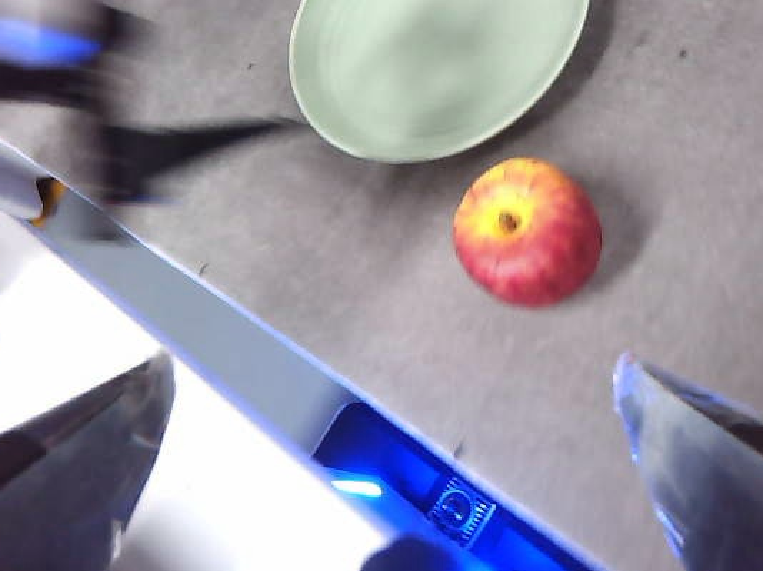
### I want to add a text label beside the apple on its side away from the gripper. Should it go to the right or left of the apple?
right

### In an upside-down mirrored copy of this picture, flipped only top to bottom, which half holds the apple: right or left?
right

